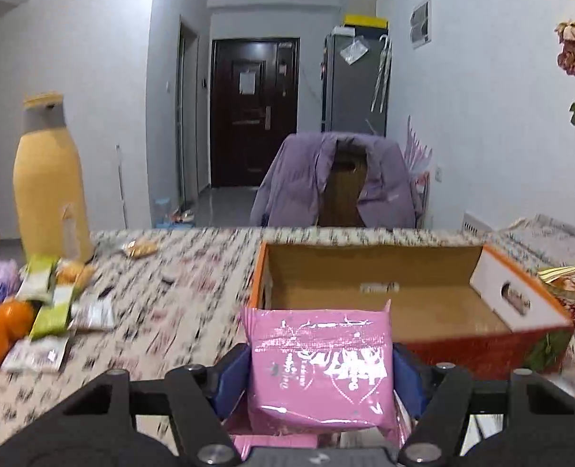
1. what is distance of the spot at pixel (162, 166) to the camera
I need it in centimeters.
303.1 centimeters
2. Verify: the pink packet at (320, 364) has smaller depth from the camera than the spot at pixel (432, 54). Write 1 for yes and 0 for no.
1
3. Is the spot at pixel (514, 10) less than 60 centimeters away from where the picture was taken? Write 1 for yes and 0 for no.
0
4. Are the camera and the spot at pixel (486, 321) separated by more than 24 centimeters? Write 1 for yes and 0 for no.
1
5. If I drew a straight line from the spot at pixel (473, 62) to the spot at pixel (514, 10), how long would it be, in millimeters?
423 millimeters
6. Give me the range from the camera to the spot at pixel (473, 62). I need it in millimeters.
1424 millimeters
